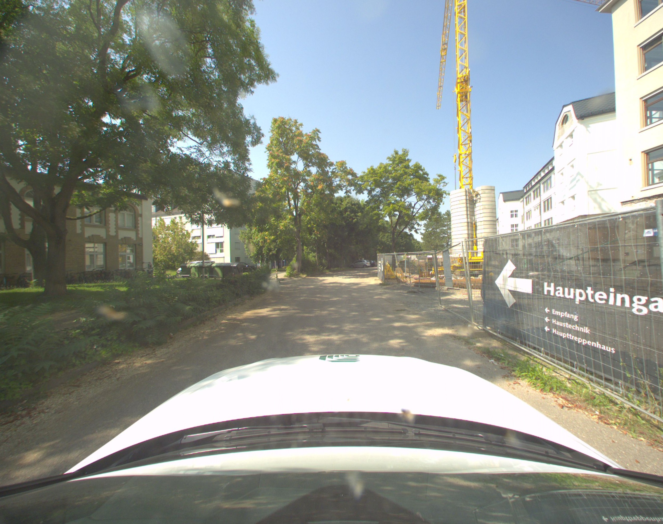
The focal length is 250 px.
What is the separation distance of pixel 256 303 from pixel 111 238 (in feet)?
64.6

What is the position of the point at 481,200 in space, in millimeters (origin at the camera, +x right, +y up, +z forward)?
(10514, 4303, 17975)

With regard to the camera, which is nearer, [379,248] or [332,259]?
[332,259]

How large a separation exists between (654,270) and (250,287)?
35.3 feet

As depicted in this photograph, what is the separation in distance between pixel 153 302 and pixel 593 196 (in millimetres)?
41113

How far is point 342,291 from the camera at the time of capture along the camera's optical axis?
41.8 ft

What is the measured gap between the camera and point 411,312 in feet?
24.9

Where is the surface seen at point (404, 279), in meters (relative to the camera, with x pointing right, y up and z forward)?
(5.03, -1.35, 18.32)

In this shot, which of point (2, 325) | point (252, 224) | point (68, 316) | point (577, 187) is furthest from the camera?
point (577, 187)

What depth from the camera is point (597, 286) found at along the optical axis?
289cm

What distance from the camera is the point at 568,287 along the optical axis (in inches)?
125

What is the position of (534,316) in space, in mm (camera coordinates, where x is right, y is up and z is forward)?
(2871, -800, 3588)

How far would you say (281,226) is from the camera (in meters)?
22.2

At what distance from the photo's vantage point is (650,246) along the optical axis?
6.97ft

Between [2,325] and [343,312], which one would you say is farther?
[343,312]

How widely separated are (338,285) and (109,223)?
793 inches

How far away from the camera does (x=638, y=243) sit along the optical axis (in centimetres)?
245

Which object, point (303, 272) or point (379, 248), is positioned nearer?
point (303, 272)

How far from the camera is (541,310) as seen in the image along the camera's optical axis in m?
3.61

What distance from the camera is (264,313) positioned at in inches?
296

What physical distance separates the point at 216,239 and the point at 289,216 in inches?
1255

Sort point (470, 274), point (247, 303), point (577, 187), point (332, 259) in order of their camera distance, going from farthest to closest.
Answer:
1. point (332, 259)
2. point (577, 187)
3. point (247, 303)
4. point (470, 274)

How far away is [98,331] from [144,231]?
23.7 metres
